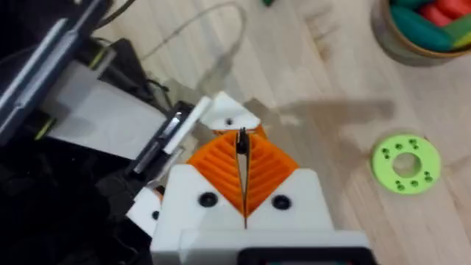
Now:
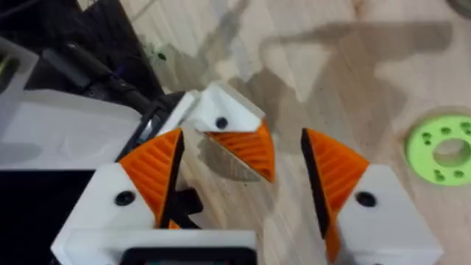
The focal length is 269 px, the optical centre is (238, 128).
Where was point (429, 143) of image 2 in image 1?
[388, 157]
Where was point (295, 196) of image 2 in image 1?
hidden
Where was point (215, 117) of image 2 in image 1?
[224, 118]
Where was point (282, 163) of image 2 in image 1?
hidden
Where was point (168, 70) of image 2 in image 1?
[169, 100]
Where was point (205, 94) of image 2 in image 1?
[216, 101]
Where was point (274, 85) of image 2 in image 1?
[261, 112]
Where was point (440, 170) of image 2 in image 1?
[400, 180]
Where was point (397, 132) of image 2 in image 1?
[363, 150]
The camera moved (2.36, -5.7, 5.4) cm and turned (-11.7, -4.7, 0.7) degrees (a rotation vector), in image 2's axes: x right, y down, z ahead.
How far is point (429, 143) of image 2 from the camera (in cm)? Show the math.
Match in image 1: (388, 157)
Lens distortion: small
Without the rotation = (388, 157) rotated by (11.7, 4.7, -0.7) degrees = (418, 100)
Disparity in y = 100 - 143 = -43 px
Pixels from centre = 100 - 128 = -28 px
Depth = (focal length * move down - pixels from centre * move ahead) / disparity = (269 * (-5.7) - (-28) * 5.4) / (-43) = (-1533.3 - (-151.2)) / (-43) = -1382.1 / (-43) = 32.1 cm
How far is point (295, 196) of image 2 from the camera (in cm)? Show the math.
Match in image 1: hidden, so can't triangulate
Depth ~ 41.2 cm
